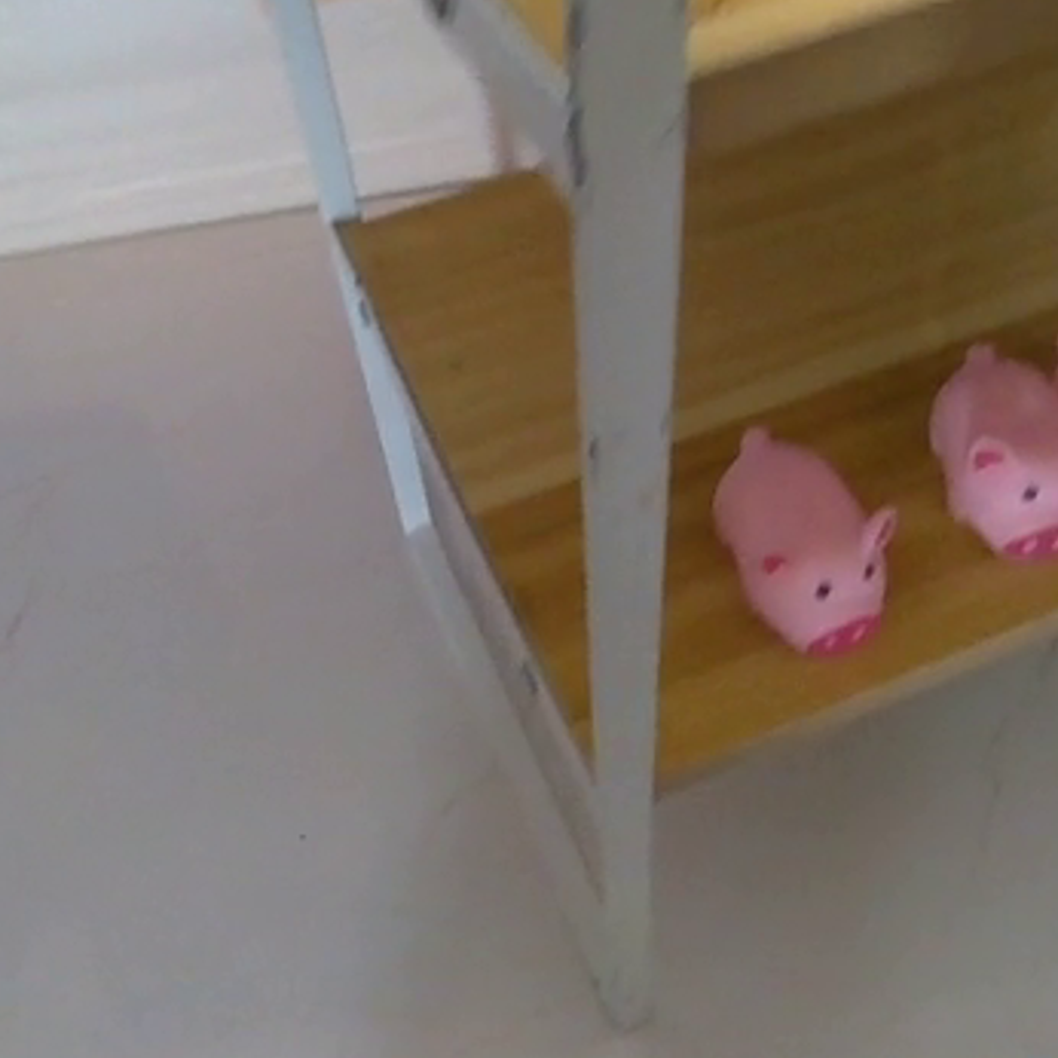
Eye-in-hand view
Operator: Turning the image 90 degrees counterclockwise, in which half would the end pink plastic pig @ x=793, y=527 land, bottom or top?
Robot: top
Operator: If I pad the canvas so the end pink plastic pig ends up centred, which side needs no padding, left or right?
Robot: left
